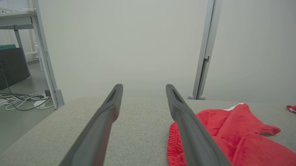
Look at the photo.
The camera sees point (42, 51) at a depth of 80 cm.
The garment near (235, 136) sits 25 cm from the camera.
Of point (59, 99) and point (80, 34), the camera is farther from point (59, 99).
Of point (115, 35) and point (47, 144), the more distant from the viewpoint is point (115, 35).
